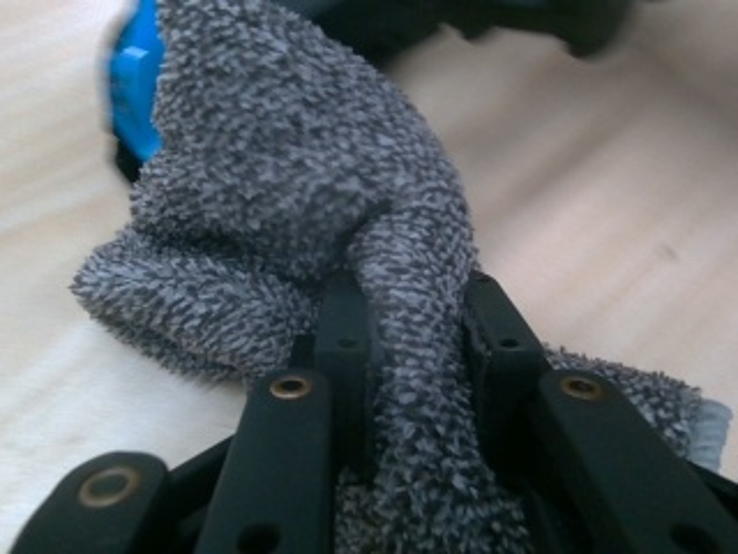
1. dist the spot at pixel (559,453) to the grey fuzzy cloth located at (333,195)? (Unit: cm) Reply in plain English.
Looks like 5.4 cm.
2. What is the depth value of the grey fuzzy cloth located at (333,195)? (Unit: cm) Reply in plain English.
The depth is 8.8 cm.
3. the camera and the spot at pixel (667,312) less than 9.3 cm apart?
no
4. Between the spot at pixel (441,208) and the spot at pixel (397,529), which is at greater depth? Reply in plain English.
The spot at pixel (441,208).
5. Straight-line distance, the spot at pixel (434,395) to the spot at pixel (397,529)? (Unit: cm) Reply in plain English.
Approximately 2.0 cm.
6. Depth reading at the spot at pixel (139,116)? (Unit: cm) Reply in plain English.
Depth: 12.1 cm.
